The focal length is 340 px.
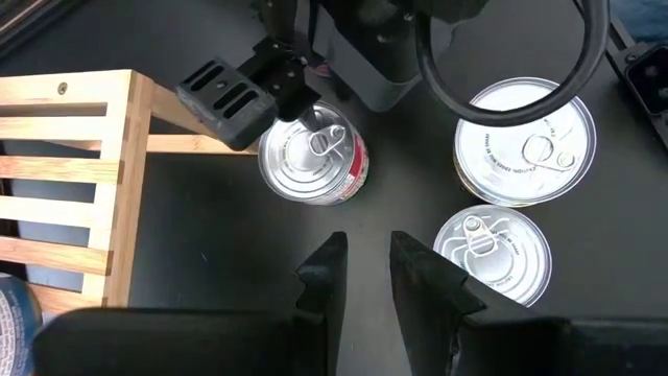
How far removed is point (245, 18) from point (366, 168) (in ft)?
0.766

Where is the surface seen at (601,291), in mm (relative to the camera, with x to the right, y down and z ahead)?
(211, 81, 267)

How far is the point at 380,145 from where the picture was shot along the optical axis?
0.329m

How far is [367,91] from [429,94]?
15.1 centimetres

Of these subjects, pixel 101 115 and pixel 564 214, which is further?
pixel 564 214

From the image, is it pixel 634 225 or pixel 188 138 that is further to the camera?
pixel 188 138

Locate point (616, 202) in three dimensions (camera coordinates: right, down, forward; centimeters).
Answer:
(22.6, 0.9, 27.1)

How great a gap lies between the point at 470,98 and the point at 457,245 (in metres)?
0.138

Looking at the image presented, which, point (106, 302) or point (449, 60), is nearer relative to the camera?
point (106, 302)

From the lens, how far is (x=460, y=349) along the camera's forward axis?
61 millimetres

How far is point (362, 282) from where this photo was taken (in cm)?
32.0

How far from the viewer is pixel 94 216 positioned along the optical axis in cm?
20.1

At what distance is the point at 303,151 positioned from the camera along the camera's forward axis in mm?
283

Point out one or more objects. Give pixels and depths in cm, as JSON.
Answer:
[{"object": "red-labelled tin", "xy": [312, 158], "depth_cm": 28.1}]

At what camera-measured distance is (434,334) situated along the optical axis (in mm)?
72

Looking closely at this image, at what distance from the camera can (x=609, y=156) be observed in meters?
0.275

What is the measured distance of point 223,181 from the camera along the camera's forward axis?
0.373 meters

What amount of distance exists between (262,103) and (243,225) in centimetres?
20.5
